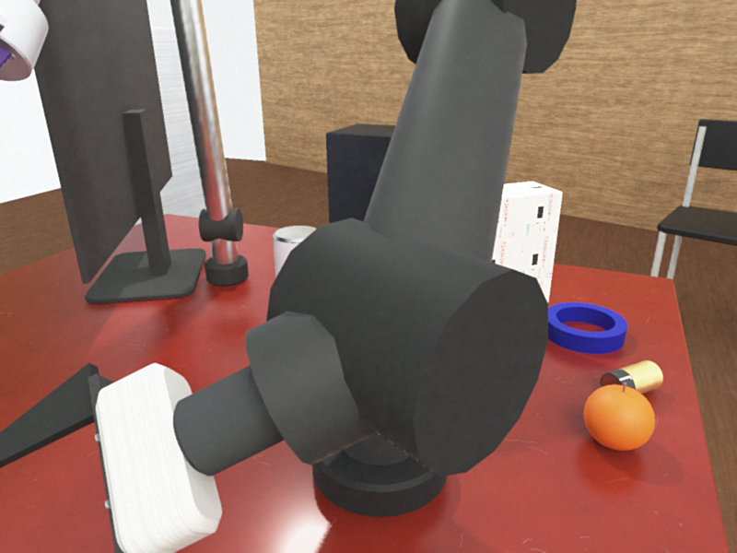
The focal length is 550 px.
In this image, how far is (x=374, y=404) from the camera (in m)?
0.233

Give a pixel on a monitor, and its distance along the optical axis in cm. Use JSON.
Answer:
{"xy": [111, 147], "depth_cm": 78.1}

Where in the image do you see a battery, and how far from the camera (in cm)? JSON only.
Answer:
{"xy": [635, 377], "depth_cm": 60.8}

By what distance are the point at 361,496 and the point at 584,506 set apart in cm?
19.5

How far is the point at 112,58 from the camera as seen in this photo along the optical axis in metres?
0.817

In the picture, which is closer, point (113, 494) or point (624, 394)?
point (113, 494)

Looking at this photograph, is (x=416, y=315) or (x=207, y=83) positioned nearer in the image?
(x=416, y=315)

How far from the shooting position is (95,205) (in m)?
0.695

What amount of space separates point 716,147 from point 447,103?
2.604m

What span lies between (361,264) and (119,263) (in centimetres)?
87.5

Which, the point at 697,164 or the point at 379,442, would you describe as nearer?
the point at 379,442

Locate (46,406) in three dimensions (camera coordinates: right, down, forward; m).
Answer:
(-0.178, 0.072, 0.303)

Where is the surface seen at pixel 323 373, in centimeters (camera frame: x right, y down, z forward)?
(-2.0, 4.3, 24.5)

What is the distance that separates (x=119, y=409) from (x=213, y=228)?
64.9cm

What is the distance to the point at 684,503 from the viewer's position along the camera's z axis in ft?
1.569

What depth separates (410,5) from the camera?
43.6 centimetres

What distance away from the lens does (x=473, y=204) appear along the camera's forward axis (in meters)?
0.290

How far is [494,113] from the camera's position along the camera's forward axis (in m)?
0.330

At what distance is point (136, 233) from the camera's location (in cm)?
119.9
